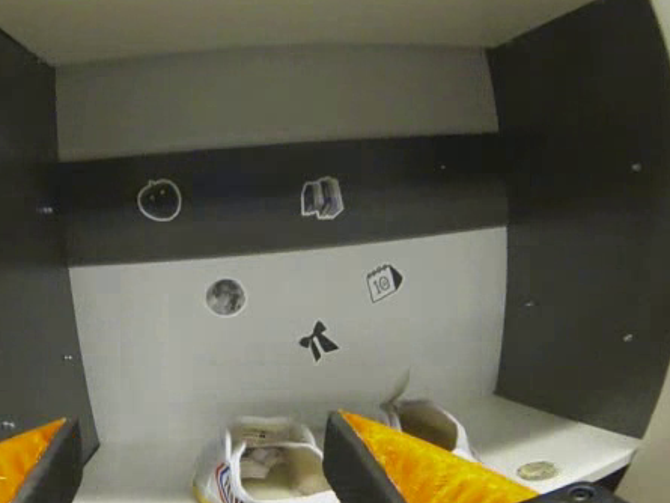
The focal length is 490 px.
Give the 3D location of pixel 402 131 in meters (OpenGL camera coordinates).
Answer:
(0.077, 0.142, -0.501)

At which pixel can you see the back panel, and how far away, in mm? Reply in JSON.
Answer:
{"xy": [292, 330], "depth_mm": 502}

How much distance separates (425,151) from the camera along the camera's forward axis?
0.510 metres

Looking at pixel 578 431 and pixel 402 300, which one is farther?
pixel 402 300

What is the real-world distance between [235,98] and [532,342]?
44.1 cm

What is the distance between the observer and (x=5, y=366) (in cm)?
25.4

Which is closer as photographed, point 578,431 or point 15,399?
point 15,399

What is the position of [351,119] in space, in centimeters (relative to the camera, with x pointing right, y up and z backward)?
(2.1, 15.4, -48.6)

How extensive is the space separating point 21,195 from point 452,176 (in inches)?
16.93

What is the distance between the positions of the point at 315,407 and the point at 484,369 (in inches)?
8.49

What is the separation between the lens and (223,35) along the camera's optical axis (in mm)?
391

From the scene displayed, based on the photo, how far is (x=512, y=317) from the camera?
550mm

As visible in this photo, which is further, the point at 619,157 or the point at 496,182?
the point at 496,182

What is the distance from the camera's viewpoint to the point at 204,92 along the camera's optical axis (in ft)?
1.461

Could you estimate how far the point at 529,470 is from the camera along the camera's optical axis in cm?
35.5

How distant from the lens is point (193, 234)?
46.2 centimetres

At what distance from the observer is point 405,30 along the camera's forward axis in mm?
426

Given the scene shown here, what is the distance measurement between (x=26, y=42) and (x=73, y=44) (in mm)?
45
